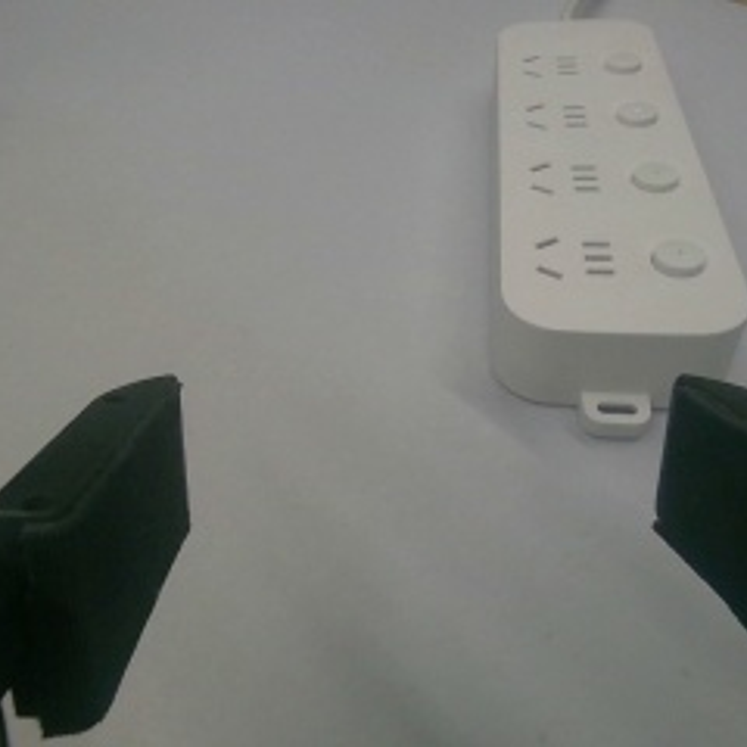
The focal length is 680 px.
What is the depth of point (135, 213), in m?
0.288
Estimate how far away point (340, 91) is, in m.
0.344
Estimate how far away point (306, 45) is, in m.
0.385
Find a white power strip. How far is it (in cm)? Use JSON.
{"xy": [620, 309], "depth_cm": 18.1}
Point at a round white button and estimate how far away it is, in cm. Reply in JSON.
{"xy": [639, 116], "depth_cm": 24.3}
